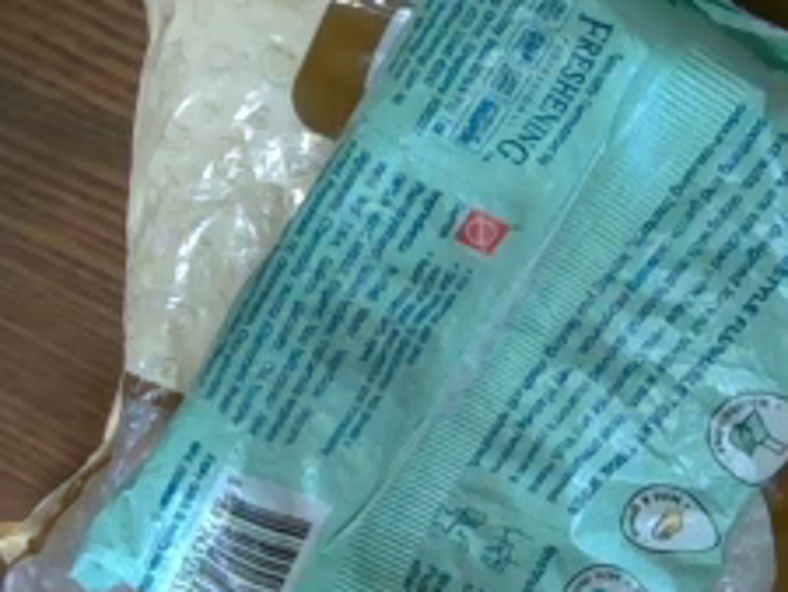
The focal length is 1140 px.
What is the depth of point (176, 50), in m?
0.17
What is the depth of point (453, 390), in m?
0.15
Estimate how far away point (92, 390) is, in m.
0.23
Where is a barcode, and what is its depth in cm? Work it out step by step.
Position in the image: (239, 565)
Endpoints: (198, 537), (285, 581)
Size in pixels = √((285 − 198)² + (581 − 537)²) = 97 px
Physical size ≈ 1.3 cm
Depth = focal length × physical size / size in pixels = 1140 × 1.3 / 97 = 15.3 cm
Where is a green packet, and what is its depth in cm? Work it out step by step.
Position in the image: (635, 218)
Endpoints: (314, 193), (754, 493)
Size in pixels = √((754 − 314)² + (493 − 193)²) = 533 px
Physical size ≈ 6.6 cm
Depth = focal length × physical size / size in pixels = 1140 × 6.6 / 533 = 14.1 cm
